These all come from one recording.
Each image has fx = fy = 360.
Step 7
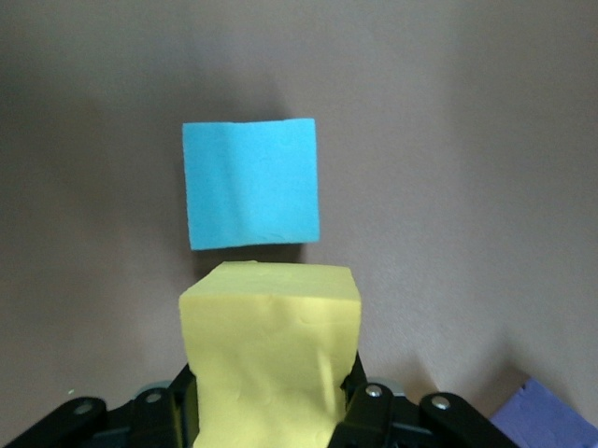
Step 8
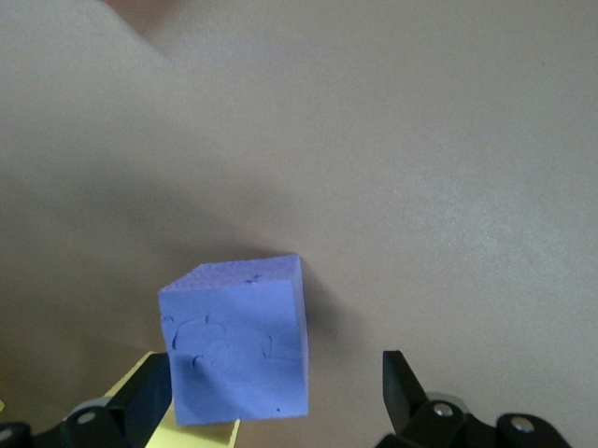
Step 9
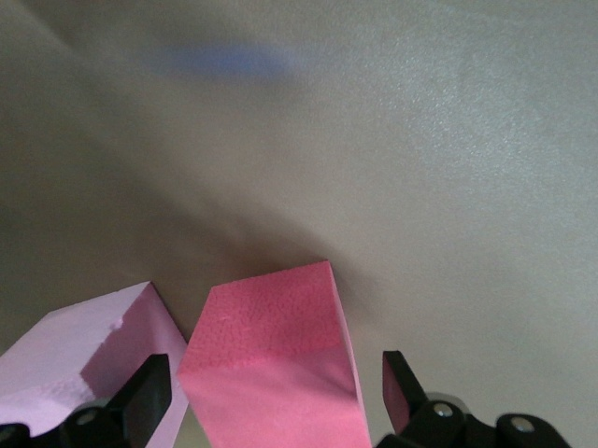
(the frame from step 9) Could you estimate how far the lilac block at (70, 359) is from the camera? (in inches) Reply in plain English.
It's 5.2 inches away.

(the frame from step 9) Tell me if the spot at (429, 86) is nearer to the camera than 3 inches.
No.

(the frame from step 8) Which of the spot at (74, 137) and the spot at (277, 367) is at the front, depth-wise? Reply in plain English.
The spot at (277, 367).

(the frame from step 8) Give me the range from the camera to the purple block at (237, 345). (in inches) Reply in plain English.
It's roughly 6.1 inches from the lens.

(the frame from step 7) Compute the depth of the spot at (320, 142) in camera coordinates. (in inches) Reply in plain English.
Somewhere near 8.9 inches.

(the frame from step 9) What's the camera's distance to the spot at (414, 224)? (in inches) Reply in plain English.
The camera is 6.7 inches from the spot at (414, 224).

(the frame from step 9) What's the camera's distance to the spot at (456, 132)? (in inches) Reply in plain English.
It's roughly 6.1 inches from the lens.

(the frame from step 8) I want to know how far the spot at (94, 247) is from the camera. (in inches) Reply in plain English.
Estimated at 8.4 inches.

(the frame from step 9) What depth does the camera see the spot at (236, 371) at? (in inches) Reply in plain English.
Somewhere near 5.0 inches.

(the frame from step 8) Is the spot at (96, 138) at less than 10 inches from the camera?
Yes.

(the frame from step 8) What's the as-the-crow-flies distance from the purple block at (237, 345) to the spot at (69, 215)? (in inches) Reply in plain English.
Approximately 5.4 inches.

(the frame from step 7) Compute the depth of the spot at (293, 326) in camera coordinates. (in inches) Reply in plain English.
Close to 4.9 inches.

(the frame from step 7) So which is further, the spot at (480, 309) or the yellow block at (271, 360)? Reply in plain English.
The spot at (480, 309), it's more distant.

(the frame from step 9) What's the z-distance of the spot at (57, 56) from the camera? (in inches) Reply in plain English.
Its depth is about 5.6 inches.

